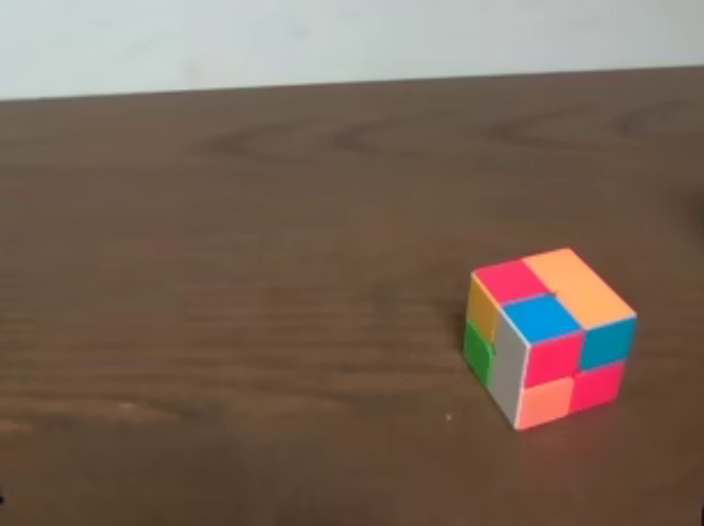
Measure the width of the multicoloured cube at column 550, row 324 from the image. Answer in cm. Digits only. 7.6
